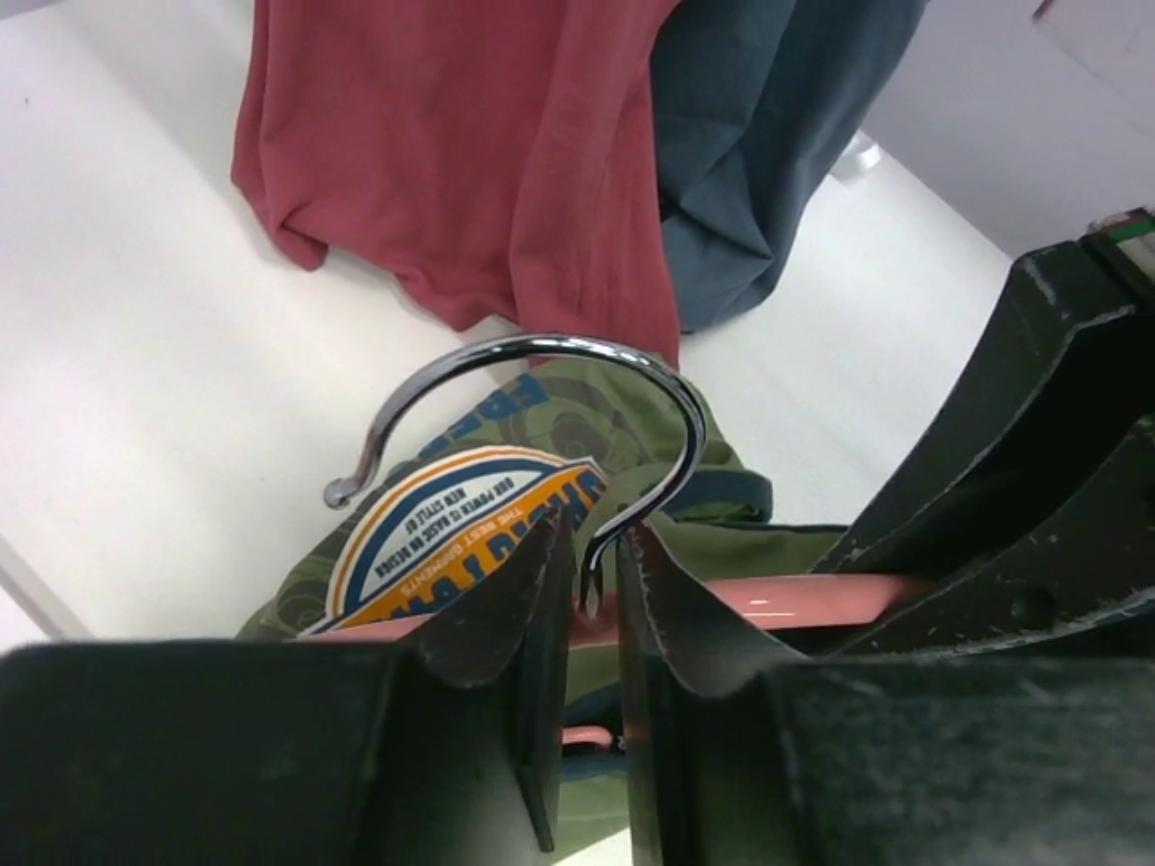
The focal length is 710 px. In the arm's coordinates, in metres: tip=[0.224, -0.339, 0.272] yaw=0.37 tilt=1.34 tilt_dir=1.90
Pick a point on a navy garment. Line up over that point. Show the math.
Navy garment: pixel (767, 85)
Going straight down, the gripper lands at: (499, 684)
Offset right in the picture ≈ 0.117 m
Offset up in the picture ≈ 0.299 m
Picture right, in the arm's axes = (cos(yaw), sin(yaw)) = (cos(0.37), sin(0.37)) = (0.932, 0.362)
Picture up, in the arm's axes = (-sin(yaw), cos(yaw)) = (-0.362, 0.932)
Move = offset right × picture right + offset up × picture up = 0.117 × (0.932, 0.362) + 0.299 × (-0.362, 0.932) = (0.001, 0.321) m
Target = tip + move = (0.224, -0.339) + (0.001, 0.321) = (0.225, -0.018) m
Distance to move = √(0.001² + 0.321²) = 0.321 m
Lined up before moving (within 0.02 m)? 0.321 ≥ 0.02, so no
